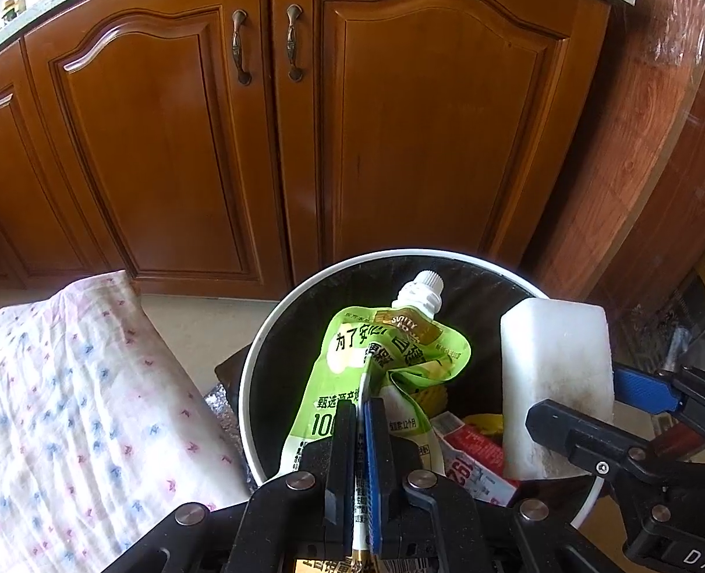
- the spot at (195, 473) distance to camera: 145 millimetres
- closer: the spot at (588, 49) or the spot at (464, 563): the spot at (464, 563)
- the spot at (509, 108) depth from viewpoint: 417 millimetres
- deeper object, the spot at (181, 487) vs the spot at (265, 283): the spot at (265, 283)
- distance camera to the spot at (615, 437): 85 millimetres
